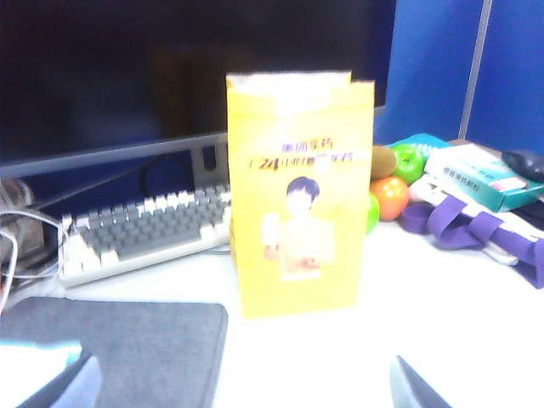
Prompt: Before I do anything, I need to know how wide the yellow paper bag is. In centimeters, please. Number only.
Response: 14.6

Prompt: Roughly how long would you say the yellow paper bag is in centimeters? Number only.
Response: 29.0

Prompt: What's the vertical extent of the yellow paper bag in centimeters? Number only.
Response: 27.6

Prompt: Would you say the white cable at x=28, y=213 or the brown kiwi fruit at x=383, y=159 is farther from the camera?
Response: brown kiwi fruit

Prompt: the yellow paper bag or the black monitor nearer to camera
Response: yellow paper bag

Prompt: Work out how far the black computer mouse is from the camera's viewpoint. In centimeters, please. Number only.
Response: 60.2

